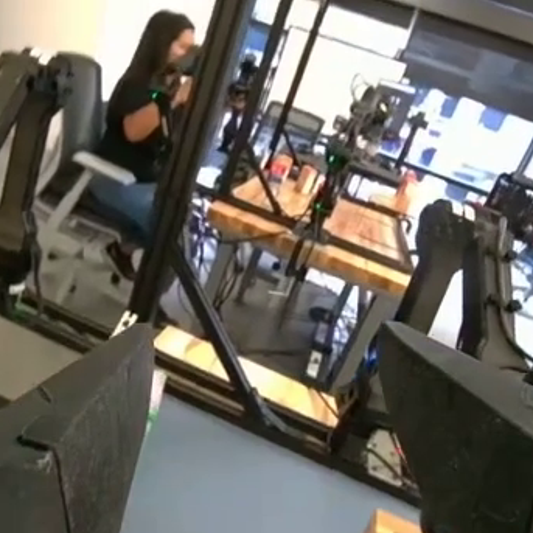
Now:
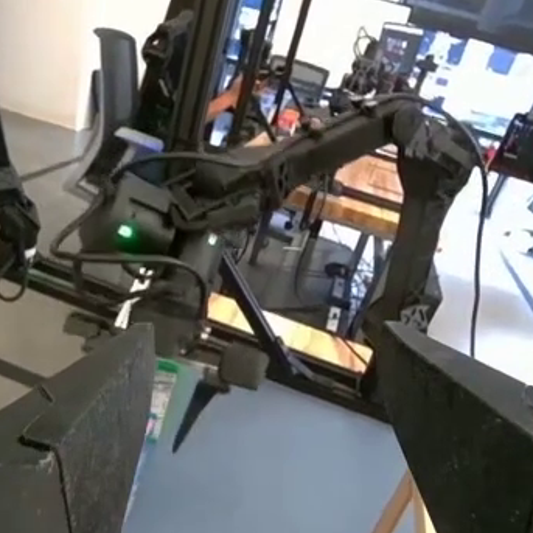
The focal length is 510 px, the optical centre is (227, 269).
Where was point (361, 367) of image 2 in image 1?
[333, 421]
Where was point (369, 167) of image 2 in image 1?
[357, 216]
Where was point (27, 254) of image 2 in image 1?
[13, 288]
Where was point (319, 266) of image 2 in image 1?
[304, 309]
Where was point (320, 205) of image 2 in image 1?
[307, 253]
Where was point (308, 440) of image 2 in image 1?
[276, 493]
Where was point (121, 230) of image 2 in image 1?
moved
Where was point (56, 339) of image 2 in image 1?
[37, 367]
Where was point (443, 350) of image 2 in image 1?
on the gripper
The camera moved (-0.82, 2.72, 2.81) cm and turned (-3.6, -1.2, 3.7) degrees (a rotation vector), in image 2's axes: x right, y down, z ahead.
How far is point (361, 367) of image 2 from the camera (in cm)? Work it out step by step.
Same point in image 1: (333, 421)
Lens distortion: small
Without the rotation = (333, 421) rotated by (3.6, 1.2, -3.7) degrees = (351, 380)
Parallax in y = 380 - 367 = 13 px
Pixels from centre = 380 - 269 = 111 px
Depth = (focal length * move down - pixels from centre * move ahead) / parallax = (510 * 2.72 - 111 * 2.81) / 13 = (1387.2 - 311.91) / 13 = 1075.29 / 13 = 82.7 cm
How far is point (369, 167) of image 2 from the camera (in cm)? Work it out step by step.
Same point in image 1: (357, 216)
Lens distortion: small
Without the rotation = (357, 216) rotated by (3.6, 1.2, -3.7) degrees = (365, 174)
Parallax in y = 174 - 167 = 7 px, too small to triangulate
Depth by eye ~ 231.3 cm
